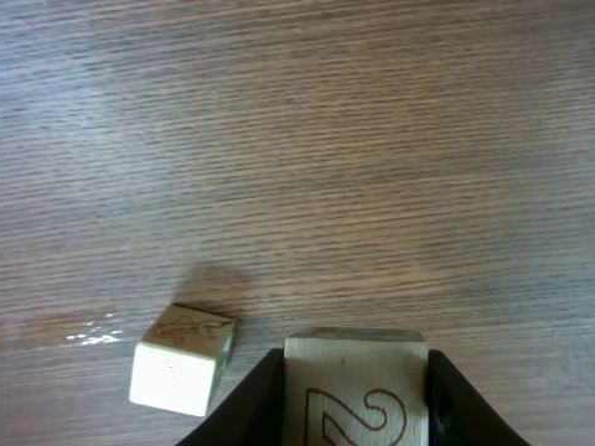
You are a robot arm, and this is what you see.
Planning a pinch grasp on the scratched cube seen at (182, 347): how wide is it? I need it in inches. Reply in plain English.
A grasp on the scratched cube seen at (182, 347) requires a jaw opening of about 1.3 inches.
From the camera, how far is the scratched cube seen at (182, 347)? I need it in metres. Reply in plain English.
The distance between the lens and the scratched cube seen at (182, 347) is 0.153 metres.
